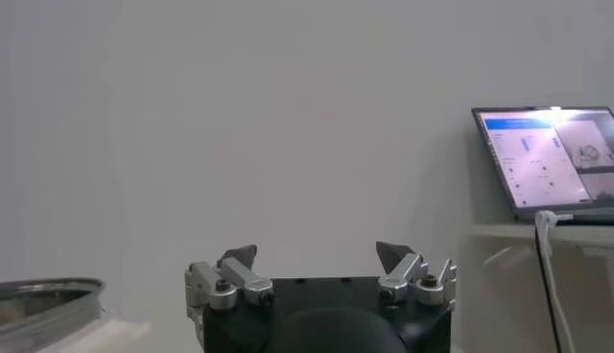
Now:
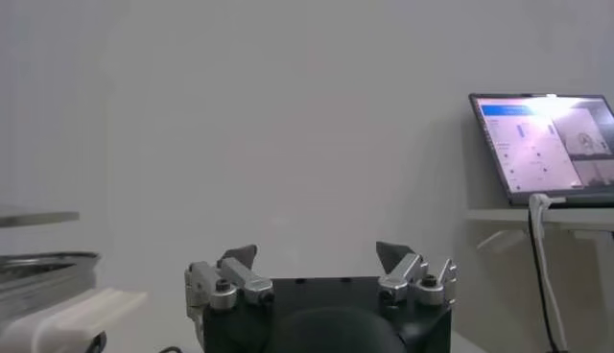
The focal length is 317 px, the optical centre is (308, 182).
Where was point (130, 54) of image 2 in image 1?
[136, 75]
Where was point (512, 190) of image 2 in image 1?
[518, 205]
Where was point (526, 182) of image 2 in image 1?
[532, 197]
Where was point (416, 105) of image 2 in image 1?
[419, 120]
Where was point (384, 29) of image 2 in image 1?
[385, 45]
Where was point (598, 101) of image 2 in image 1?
[603, 112]
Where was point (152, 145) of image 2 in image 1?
[157, 164]
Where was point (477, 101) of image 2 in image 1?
[480, 115]
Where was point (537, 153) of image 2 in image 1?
[543, 167]
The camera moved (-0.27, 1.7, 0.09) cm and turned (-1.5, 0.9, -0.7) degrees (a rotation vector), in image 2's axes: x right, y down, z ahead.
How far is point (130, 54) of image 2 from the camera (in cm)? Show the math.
Same point in image 1: (136, 75)
Lens distortion: small
Without the rotation = (136, 75) rotated by (1.5, -0.9, 0.7) degrees = (129, 63)
Disparity in y = 63 - 54 = 9 px, too small to triangulate
Depth by eye ≈ 59.9 cm
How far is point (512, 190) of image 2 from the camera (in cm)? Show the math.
Same point in image 1: (518, 205)
Lens distortion: small
Without the rotation = (518, 205) rotated by (1.5, -0.9, 0.7) degrees = (510, 199)
Disparity in y = 199 - 190 = 9 px, too small to triangulate
Depth by eye ≈ 60.8 cm
